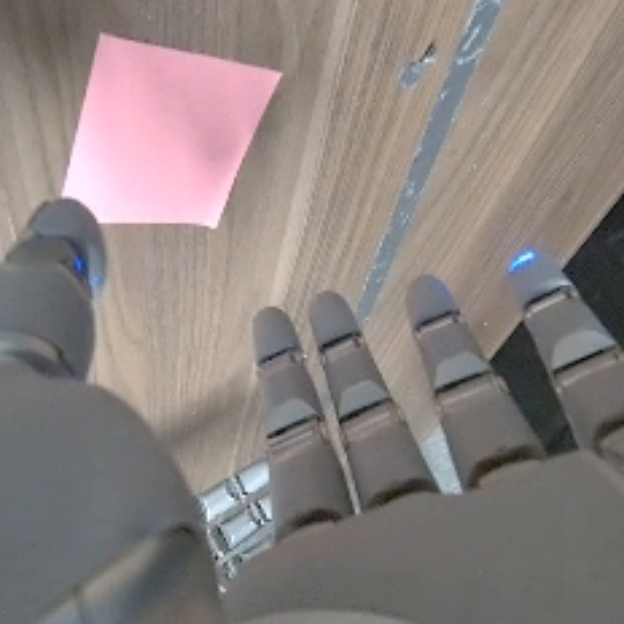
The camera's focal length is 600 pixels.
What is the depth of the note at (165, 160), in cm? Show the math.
Actual size ≈ 7.3 cm
Opposite edges: (151, 222), (190, 52)
Size in pixels = √((190 − 151)² + (222 − 52)²) = 174 px
Distance from the camera = focal length × actual size / size in pixels = 600 × 7.3 / 174 = 25.2 cm
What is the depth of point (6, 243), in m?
0.24
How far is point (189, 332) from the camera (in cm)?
35.4
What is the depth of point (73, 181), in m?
0.23
